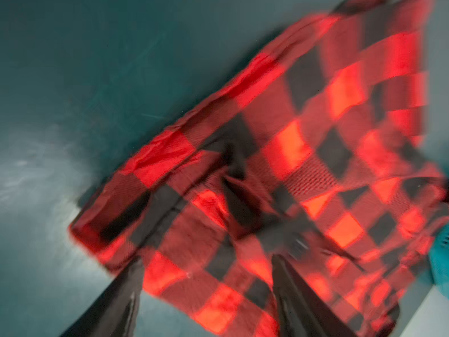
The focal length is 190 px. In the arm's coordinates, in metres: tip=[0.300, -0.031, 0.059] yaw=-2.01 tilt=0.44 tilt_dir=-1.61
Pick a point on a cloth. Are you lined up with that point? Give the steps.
Cloth: pixel (322, 127)
Spot straight below the gripper: (179, 220)
Offset right in the picture ≈ 0.135 m
Offset up in the picture ≈ 0.053 m
Picture right, in the arm's axes = (cos(yaw), sin(yaw)) = (cos(-2.01), sin(-2.01)) = (-0.425, -0.905)
Picture up, in the arm's axes = (-sin(yaw), cos(yaw)) = (0.905, -0.425)
Move = offset right * picture right + offset up * picture up = 0.135 * (-0.425, -0.905) + 0.053 * (0.905, -0.425) = (-0.009, -0.145) m
Target = tip + move = (0.300, -0.031) + (-0.009, -0.145) = (0.291, -0.176) m
Distance to move = sqrt((-0.009)^2 + (-0.145)^2) = 0.145 m
Lined up (within 0.02 m)? 0.145 >= 0.02, so no
